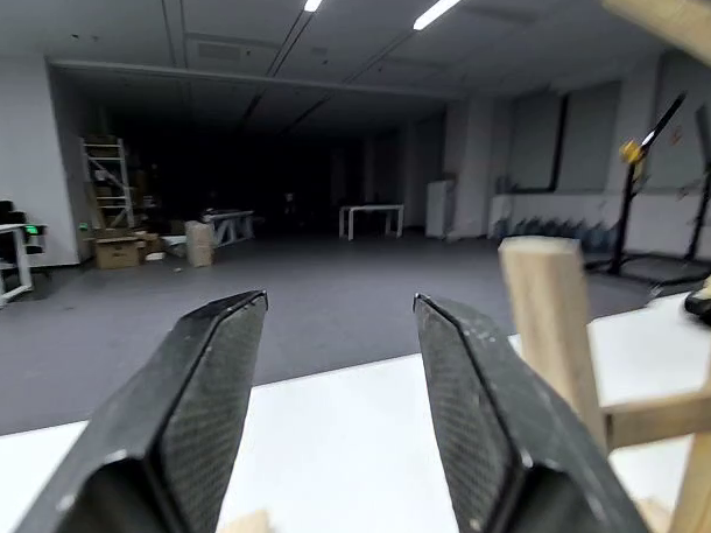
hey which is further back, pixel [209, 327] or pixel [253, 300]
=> pixel [253, 300]
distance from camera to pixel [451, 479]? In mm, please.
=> around 69 millimeters
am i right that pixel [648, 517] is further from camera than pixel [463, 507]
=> yes
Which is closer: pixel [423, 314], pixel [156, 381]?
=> pixel [156, 381]
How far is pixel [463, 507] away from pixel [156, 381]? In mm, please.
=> around 59 millimeters
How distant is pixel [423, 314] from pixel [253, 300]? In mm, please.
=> around 45 millimeters
